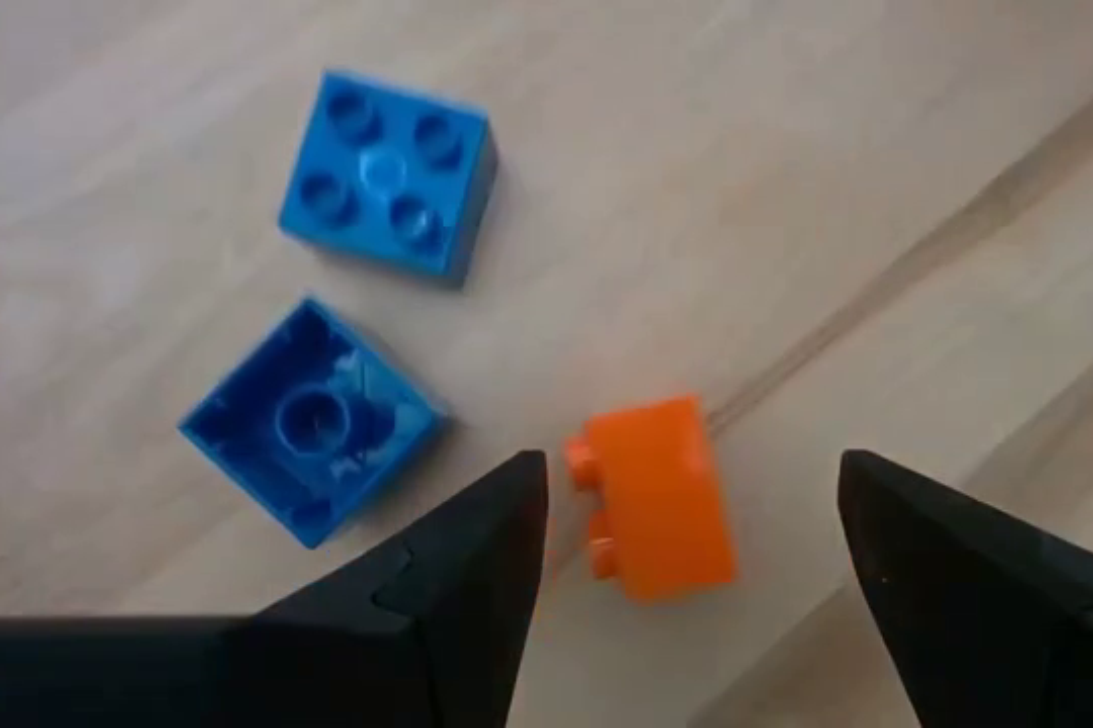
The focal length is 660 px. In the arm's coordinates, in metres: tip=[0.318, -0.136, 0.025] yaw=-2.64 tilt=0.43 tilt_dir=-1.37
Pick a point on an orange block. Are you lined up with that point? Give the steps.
Orange block: pixel (654, 524)
Where the gripper would land: (672, 476)
Offset right in the image ≈ -0.003 m
Offset up in the image ≈ -0.008 m
Image right, in the arm's axes = (cos(yaw), sin(yaw)) = (cos(-2.64), sin(-2.64)) = (-0.877, -0.481)
Image up, in the arm's axes = (-sin(yaw), cos(yaw)) = (0.481, -0.877)
Move = offset right × image right + offset up × image up = -0.003 × (-0.877, -0.481) + (-0.008) × (0.481, -0.877) = (-0.001, 0.008) m
Goal = tip + move = (0.318, -0.136) + (-0.001, 0.008) = (0.317, -0.128) m
Distance to move = √((-0.001)² + 0.008²) = 0.008 m
Lined up (within 0.02 m)? 0.008 < 0.02, so yes
